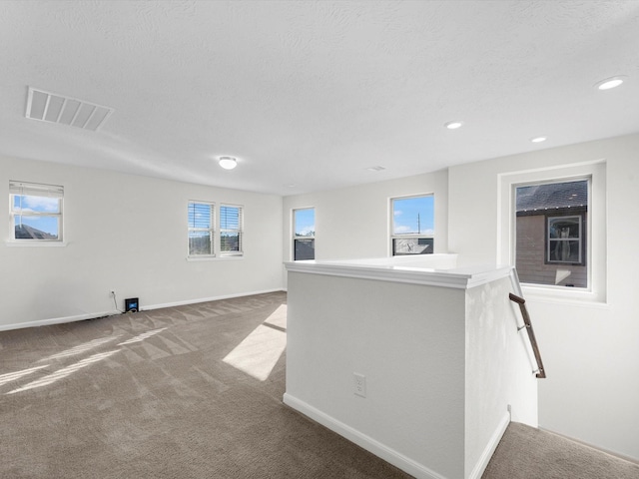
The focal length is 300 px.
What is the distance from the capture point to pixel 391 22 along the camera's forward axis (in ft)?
5.29

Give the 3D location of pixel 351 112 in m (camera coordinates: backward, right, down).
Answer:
(-2.74, 0.30, -1.17)

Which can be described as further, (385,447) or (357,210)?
(357,210)

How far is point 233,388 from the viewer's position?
8.55 ft

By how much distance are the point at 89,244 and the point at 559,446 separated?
20.2ft

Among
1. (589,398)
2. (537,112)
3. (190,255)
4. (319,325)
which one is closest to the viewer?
(319,325)

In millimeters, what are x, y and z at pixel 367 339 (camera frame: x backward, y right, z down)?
(-1847, 300, 621)

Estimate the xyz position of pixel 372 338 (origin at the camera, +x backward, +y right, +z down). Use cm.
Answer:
(-182, 33, 61)

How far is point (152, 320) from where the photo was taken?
188 inches

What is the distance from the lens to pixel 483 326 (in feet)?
5.47

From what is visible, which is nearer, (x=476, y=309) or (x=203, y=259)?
(x=476, y=309)

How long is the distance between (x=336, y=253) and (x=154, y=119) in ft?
14.6

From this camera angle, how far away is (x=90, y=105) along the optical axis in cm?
258

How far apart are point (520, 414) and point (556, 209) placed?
9.01 feet

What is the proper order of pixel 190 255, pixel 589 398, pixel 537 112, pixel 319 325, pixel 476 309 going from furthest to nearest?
pixel 190 255 → pixel 589 398 → pixel 537 112 → pixel 319 325 → pixel 476 309

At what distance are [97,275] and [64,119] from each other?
9.80ft

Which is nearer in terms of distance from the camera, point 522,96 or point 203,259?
point 522,96

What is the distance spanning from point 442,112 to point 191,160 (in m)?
3.39

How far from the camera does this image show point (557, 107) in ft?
8.54

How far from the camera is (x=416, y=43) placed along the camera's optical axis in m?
1.78

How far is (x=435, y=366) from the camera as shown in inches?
61.2

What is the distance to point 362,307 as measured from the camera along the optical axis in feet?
6.15

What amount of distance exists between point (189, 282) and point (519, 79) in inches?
237
